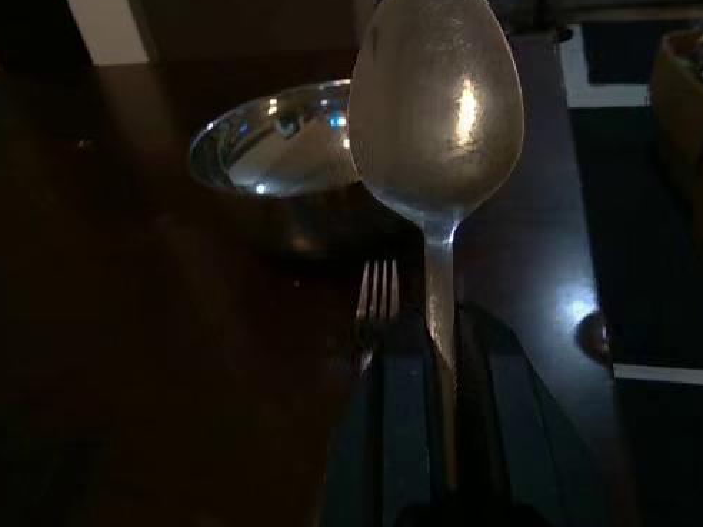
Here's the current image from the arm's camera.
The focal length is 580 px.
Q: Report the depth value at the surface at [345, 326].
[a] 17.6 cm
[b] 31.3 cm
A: b
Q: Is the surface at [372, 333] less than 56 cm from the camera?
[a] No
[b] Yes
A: b
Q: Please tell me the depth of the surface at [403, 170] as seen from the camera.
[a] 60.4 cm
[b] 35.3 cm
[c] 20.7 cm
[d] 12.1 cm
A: d
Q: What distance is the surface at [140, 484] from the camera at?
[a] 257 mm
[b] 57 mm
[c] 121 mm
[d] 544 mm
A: a
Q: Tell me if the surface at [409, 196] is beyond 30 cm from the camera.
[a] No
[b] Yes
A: a
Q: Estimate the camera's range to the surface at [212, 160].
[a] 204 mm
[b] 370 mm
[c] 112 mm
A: b
